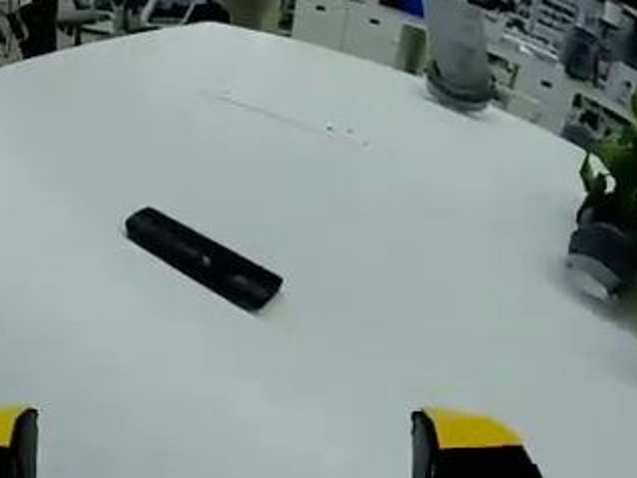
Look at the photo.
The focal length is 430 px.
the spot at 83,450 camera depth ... 20.3 cm
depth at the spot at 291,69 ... 87.3 cm
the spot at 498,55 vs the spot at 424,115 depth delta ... 131.7 cm
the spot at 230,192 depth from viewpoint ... 44.9 cm
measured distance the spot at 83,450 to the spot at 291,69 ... 83.9 cm
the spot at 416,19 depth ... 241.1 cm
